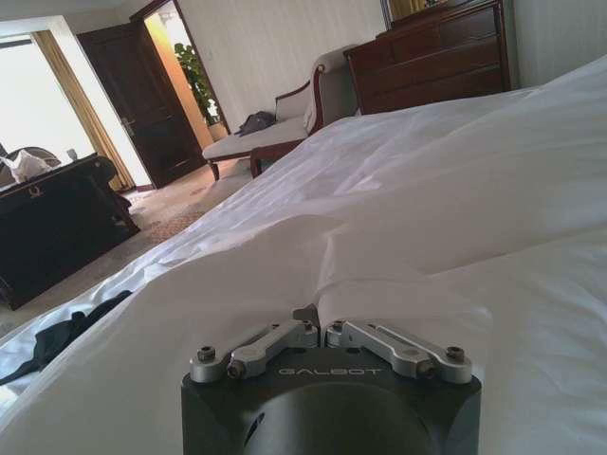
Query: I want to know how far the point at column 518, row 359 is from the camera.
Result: 0.25 m or so.
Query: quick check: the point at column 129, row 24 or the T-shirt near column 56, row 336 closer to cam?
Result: The T-shirt near column 56, row 336 is the nearer one.
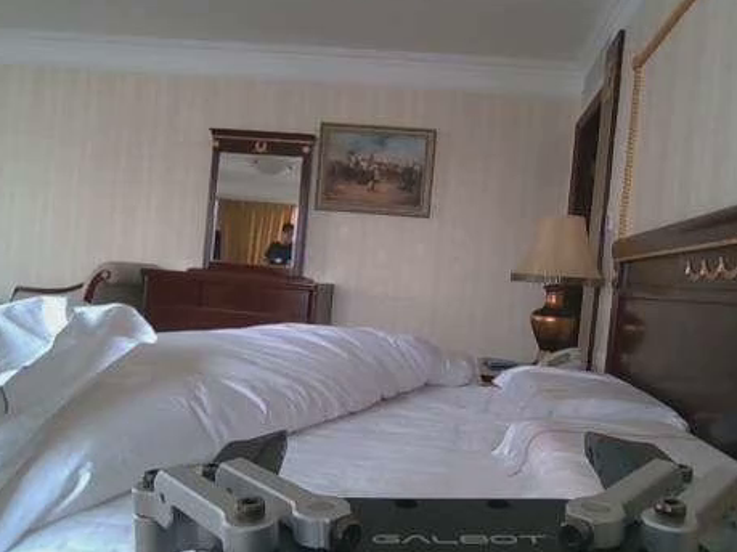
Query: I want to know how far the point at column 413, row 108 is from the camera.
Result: 4.24 m or so.
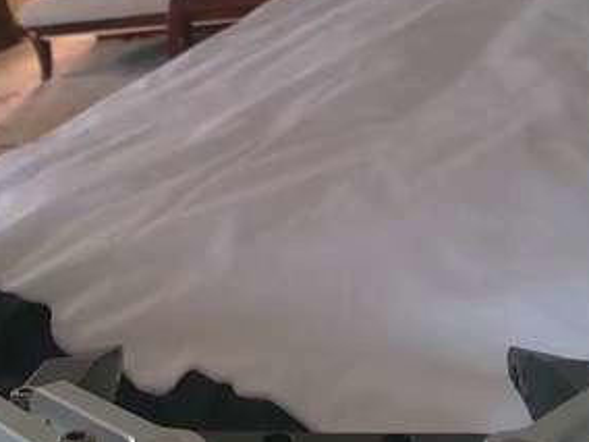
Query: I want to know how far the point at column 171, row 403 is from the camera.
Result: 0.39 m or so.
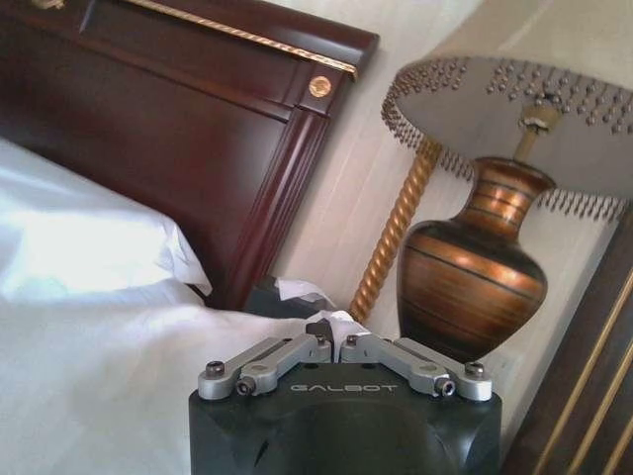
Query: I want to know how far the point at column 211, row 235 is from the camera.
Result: 0.89 m or so.
